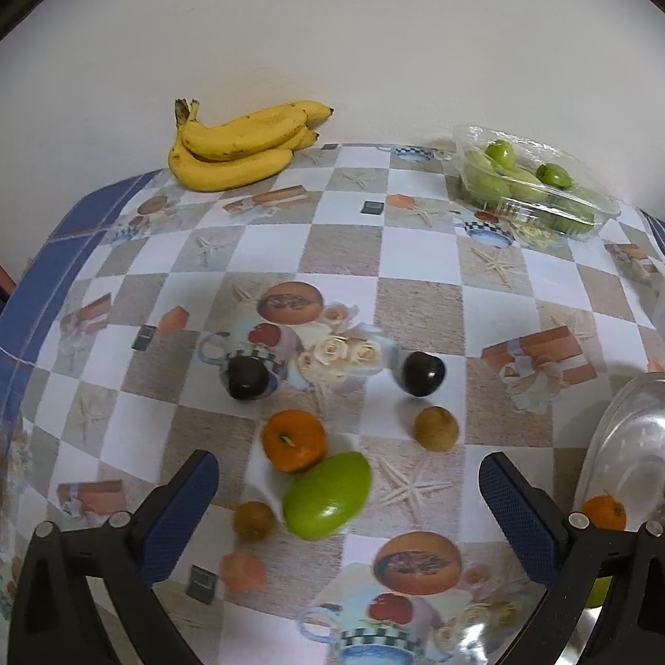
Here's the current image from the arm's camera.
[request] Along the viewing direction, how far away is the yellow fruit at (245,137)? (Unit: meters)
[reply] ~0.281 m
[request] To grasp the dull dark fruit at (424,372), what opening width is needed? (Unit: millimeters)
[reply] ~26 mm
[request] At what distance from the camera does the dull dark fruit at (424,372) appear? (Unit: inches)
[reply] ~7.2 in
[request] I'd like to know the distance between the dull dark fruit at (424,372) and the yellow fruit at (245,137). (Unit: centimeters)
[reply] ~32.5 cm
